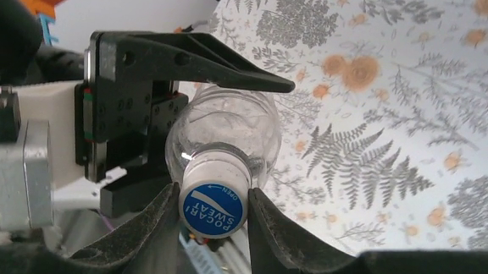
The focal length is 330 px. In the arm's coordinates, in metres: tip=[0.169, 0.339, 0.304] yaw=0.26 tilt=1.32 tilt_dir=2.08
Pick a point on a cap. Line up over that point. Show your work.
Cap: pixel (215, 169)
Spot straight below the gripper: (414, 235)
Gap right in the image ≈ 0.007 m, after correcting for the viewing angle (in raw pixels, the point is left of the landing spot)
Gap up in the image ≈ 0.007 m
Image right, in the arm's axes = (cos(yaw), sin(yaw)) = (cos(0.26), sin(0.26)) = (0.966, 0.257)
Image up, in the arm's axes = (-sin(yaw), cos(yaw)) = (-0.257, 0.966)
Move = gap right · image right + gap up · image up = 0.007 · (0.966, 0.257) + 0.007 · (-0.257, 0.966) = (0.005, 0.009) m
Goal = tip + move = (0.169, 0.339) + (0.005, 0.009) = (0.174, 0.348) m
Distance to move = √(0.005² + 0.009²) = 0.010 m
Already lined up (within 0.02 m)? 0.010 < 0.02, so yes
